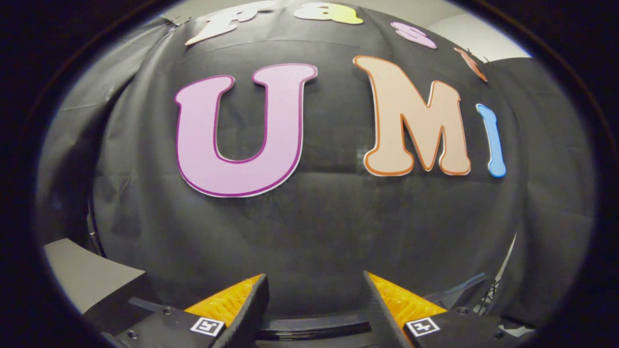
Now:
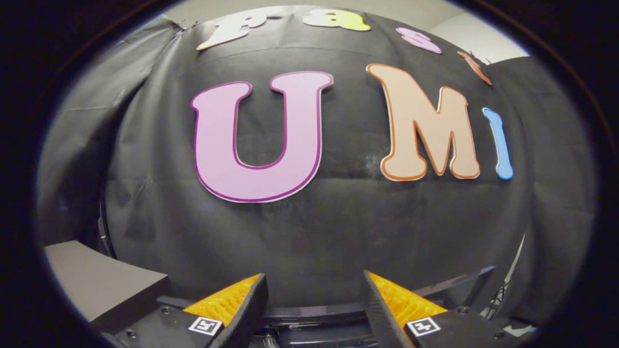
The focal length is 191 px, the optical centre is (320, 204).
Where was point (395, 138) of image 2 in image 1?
[380, 132]
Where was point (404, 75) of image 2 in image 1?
[393, 68]
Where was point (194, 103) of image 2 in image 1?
[177, 98]
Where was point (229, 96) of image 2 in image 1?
[212, 89]
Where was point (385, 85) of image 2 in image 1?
[372, 77]
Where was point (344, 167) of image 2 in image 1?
[326, 161]
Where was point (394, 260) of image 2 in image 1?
[379, 257]
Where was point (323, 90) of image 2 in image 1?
[307, 82]
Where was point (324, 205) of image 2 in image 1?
[306, 200]
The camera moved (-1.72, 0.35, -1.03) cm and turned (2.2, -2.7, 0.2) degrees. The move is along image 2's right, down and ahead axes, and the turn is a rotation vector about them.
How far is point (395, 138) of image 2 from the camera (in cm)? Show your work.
Same point in image 1: (380, 132)
Lens distortion: too large to triangulate
Depth by eye ≈ 33.0 cm
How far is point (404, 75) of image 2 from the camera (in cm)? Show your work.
Same point in image 1: (393, 68)
Lens distortion: too large to triangulate
Depth by eye ≈ 31.5 cm
